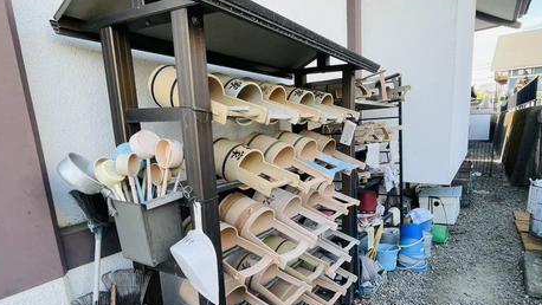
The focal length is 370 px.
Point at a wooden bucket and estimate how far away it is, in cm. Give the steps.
Pixel: (249, 167)
Edges: (213, 151), (295, 186)
Size in pixels = √((295 − 213)² + (186 − 151)²) = 89 px
Physical size ≈ 34.2 cm
Distance = focal length × physical size ÷ size in pixels = 370 × 34.2 ÷ 89 = 142.2 cm
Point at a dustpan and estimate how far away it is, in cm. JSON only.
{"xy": [198, 259], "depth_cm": 109.6}
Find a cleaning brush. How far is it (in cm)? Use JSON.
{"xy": [96, 227], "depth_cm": 124.6}
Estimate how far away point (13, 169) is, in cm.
108.6
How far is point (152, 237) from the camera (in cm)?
114.4
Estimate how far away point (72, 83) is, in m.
1.289
